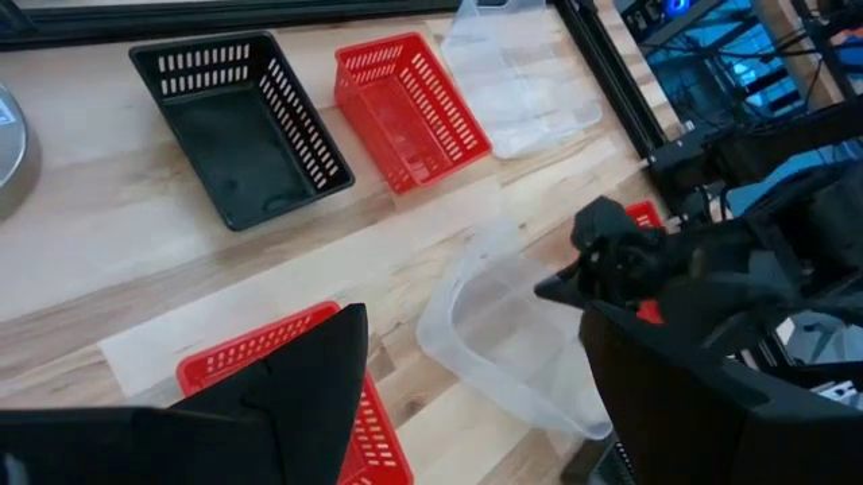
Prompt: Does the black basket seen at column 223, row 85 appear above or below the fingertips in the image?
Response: In the image, the black basket seen at column 223, row 85 is above the fingertips.

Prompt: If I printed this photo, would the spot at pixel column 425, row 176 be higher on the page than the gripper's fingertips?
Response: Yes.

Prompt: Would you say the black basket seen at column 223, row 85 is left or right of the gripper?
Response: Left, I think.

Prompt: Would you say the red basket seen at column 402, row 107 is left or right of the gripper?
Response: Left, I think.

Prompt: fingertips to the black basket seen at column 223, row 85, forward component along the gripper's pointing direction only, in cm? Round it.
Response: 32 centimetres from the fingertips.

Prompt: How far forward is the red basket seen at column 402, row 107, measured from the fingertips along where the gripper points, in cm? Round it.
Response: Approx. 43 centimetres.

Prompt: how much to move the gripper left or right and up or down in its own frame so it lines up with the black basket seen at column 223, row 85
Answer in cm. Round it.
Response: Shift 20 centimetres left and 6 centimetres up.

